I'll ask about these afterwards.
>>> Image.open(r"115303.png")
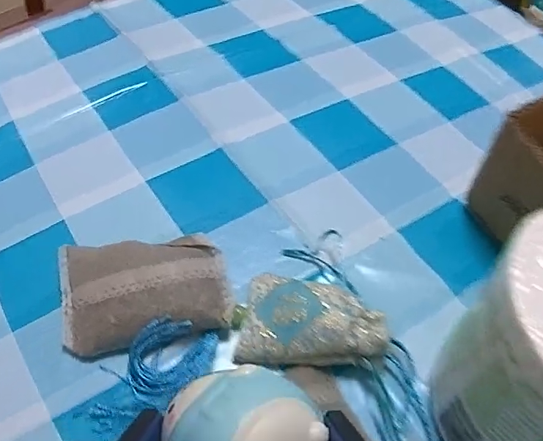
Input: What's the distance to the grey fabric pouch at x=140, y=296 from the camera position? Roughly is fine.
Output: 266 mm from the camera.
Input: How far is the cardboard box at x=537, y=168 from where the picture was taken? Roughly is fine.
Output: Roughly 276 mm from the viewpoint.
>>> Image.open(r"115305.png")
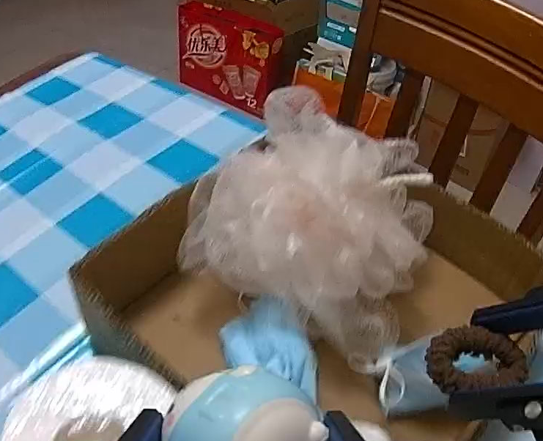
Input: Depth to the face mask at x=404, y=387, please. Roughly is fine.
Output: That's 315 mm.
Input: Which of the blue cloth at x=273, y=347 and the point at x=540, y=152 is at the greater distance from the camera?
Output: The point at x=540, y=152, it's more distant.
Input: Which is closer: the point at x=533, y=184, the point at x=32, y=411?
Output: The point at x=32, y=411 is in front.
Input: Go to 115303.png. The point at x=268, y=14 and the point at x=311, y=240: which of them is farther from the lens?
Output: The point at x=268, y=14 is the farther one.
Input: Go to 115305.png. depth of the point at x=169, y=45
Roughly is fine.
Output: 2340 mm or so.
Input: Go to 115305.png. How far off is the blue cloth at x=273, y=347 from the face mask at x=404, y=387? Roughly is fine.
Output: Roughly 86 mm in a straight line.
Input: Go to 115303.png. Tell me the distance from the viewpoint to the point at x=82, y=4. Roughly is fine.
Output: Roughly 483 mm from the viewpoint.
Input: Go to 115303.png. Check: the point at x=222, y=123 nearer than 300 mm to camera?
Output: No.
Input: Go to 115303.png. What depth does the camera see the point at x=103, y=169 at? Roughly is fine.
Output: About 345 mm.
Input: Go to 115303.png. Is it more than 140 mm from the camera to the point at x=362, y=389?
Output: Yes.
